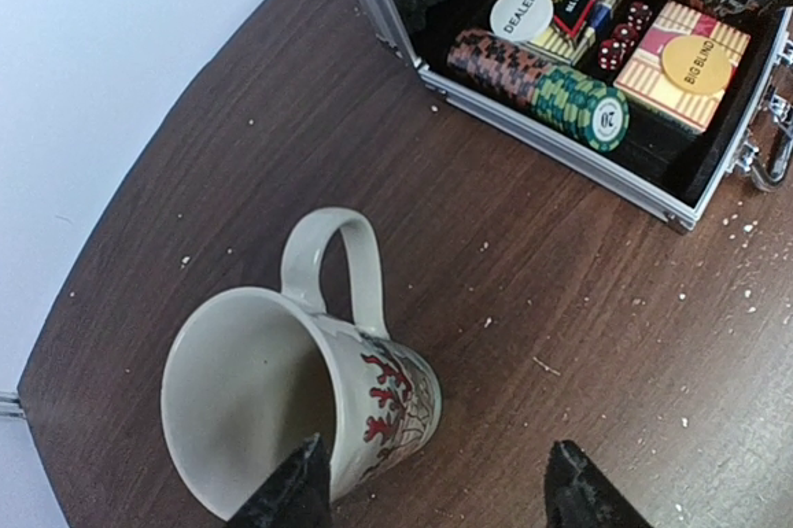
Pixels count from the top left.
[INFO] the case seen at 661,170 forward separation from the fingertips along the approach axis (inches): 7.5
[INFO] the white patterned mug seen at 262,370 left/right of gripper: left
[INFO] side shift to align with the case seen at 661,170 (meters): right by 0.139
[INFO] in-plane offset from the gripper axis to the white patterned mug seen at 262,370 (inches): left by 3.5, then down by 2.8
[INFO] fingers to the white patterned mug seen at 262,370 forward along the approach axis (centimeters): 10.6
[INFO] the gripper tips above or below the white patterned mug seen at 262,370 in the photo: below
